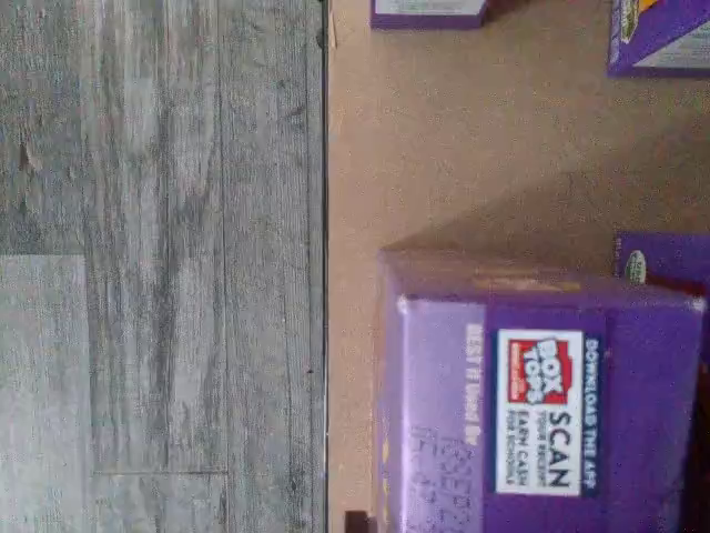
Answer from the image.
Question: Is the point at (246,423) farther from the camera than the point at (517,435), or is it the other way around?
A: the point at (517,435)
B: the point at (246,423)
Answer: B: the point at (246,423)

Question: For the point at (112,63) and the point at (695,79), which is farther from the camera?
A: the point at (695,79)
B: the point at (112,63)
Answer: B: the point at (112,63)

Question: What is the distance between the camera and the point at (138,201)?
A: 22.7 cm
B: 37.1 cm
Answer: B: 37.1 cm

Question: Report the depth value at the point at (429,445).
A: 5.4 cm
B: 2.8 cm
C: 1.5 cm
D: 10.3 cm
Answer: D: 10.3 cm

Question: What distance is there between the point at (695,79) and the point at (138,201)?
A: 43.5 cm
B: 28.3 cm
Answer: B: 28.3 cm

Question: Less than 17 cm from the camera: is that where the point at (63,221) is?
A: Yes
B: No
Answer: B: No

